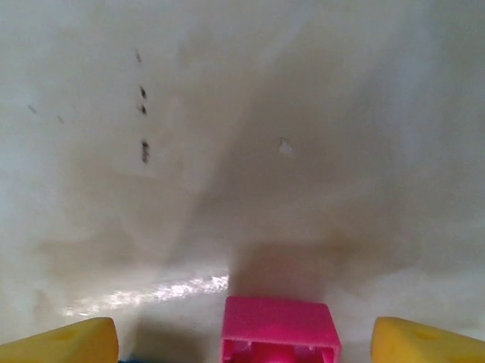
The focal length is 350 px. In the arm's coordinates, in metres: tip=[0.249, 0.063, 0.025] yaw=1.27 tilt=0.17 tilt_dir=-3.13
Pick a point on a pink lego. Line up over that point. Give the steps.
Pink lego: pixel (280, 343)
Spot straight below the gripper: (245, 328)
Gap right in the picture ≈ 0.010 m
Gap up in the picture ≈ -0.006 m
Picture right, in the arm's axes = (cos(yaw), sin(yaw)) = (cos(1.27), sin(1.27)) = (0.296, 0.955)
Picture up, in the arm's axes = (-sin(yaw), cos(yaw)) = (-0.955, 0.296)
Move = gap right × picture right + gap up × picture up = 0.010 × (0.296, 0.955) + (-0.006) × (-0.955, 0.296) = (0.009, 0.008) m
Goal = tip + move = (0.249, 0.063) + (0.009, 0.008) = (0.258, 0.071) m
Length of the move = √(0.009² + 0.008²) = 0.012 m
Lined up before moving (within 0.02 m)? 0.012 < 0.02, so yes
